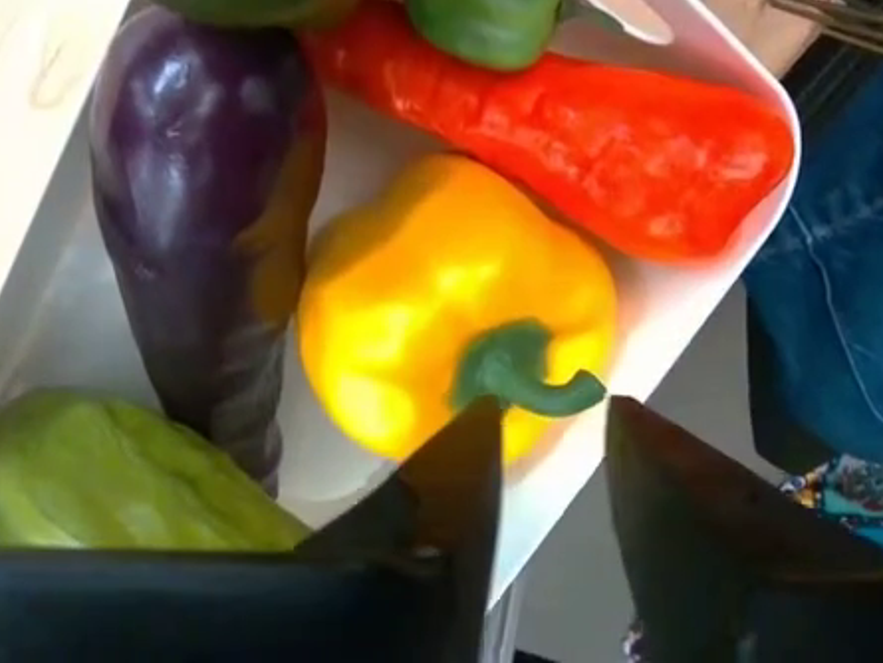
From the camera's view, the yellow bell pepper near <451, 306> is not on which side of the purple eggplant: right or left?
left

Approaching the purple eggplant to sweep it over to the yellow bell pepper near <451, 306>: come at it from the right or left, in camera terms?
left

